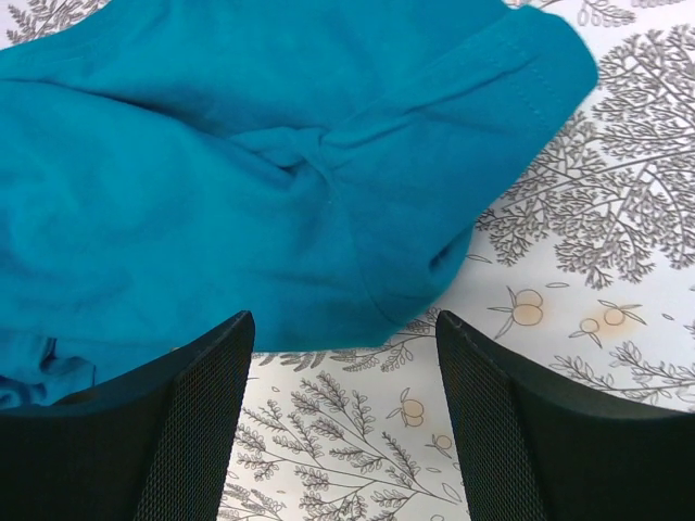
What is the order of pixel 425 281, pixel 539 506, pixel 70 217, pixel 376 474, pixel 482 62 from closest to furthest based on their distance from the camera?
pixel 539 506 → pixel 482 62 → pixel 425 281 → pixel 70 217 → pixel 376 474

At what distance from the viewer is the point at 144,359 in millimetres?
205

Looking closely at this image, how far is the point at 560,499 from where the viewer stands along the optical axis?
0.214 feet

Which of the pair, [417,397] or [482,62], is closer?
[482,62]

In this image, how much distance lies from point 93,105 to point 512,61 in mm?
165

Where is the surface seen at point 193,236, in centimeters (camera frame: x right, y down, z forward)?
(-6.4, -1.2, 17.7)

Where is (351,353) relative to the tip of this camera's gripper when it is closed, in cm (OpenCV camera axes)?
(0.3, 2.1, 4.6)

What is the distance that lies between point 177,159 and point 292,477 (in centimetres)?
16.6

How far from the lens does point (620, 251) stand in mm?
152

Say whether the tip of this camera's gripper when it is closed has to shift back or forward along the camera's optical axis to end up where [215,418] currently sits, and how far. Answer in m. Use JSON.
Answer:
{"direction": "back", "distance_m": 0.042}

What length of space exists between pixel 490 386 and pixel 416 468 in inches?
4.88

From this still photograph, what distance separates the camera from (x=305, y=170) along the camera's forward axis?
0.166 metres

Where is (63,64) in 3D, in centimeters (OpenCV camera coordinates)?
(-12.6, -8.9, 18.7)

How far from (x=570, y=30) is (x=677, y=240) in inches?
3.14

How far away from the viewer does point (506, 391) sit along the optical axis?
84 mm

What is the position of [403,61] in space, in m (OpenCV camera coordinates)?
(0.020, -0.074, 0.154)

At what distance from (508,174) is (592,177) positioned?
0.033 metres

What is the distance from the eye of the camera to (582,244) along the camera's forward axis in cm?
15.6

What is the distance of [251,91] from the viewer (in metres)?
0.169

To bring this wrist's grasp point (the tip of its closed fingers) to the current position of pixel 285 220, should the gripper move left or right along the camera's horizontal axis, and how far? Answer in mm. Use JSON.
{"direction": "left", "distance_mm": 23}

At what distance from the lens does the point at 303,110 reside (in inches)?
6.55

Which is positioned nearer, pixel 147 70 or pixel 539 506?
pixel 539 506

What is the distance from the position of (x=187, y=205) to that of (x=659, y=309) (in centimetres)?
18.4

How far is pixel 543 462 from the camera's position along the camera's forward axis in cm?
6.8

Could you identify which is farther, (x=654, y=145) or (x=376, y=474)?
(x=376, y=474)

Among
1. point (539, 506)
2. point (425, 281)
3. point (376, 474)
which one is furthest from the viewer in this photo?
point (376, 474)

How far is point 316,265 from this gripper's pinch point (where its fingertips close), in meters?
0.028
